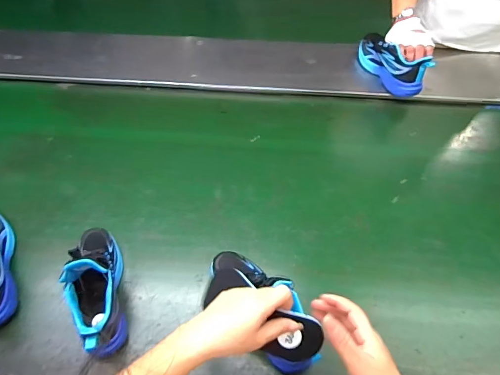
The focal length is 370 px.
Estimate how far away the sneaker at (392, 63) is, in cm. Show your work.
Opposite edges: (357, 52), (422, 80)
Actual span across the line of sight ~ 19.7 cm
Apparent span = sqrt((422 - 357)**2 + (80 - 52)**2) = 71 px
Distance from the camera = focal length * actual span / apparent span = 370 * 19.7 / 71 = 102.7 cm
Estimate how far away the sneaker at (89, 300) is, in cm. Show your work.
Opposite edges: (89, 228), (98, 357)
Actual span across the line of sight ~ 22.7 cm
Apparent span = sqrt((98 - 89)**2 + (357 - 228)**2) = 129 px
Distance from the camera = focal length * actual span / apparent span = 370 * 22.7 / 129 = 65.1 cm
